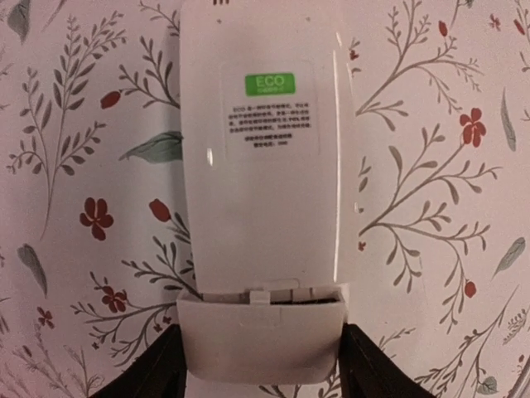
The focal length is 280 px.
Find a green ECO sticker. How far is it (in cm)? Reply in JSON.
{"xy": [269, 83], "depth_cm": 8.2}
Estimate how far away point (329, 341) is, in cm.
8.4
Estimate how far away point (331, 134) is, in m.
0.084
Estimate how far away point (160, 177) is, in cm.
10.1
